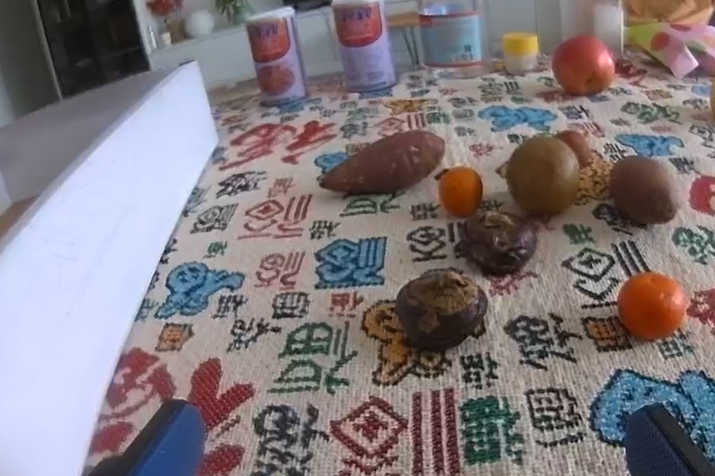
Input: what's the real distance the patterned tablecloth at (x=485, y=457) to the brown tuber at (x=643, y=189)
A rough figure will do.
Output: Taking depth into account, the patterned tablecloth and the brown tuber are 18 centimeters apart.
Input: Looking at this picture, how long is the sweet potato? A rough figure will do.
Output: In the real world, the longest dimension of the sweet potato is about 9 centimeters.
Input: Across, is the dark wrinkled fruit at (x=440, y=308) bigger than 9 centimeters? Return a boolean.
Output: False
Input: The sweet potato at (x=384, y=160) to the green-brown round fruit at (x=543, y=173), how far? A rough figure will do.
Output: The sweet potato and the green-brown round fruit at (x=543, y=173) sit about 11 centimeters from each other.
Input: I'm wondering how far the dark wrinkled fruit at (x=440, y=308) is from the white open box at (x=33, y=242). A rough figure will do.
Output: The direct distance between the white open box and the dark wrinkled fruit at (x=440, y=308) works out to 19 centimeters.
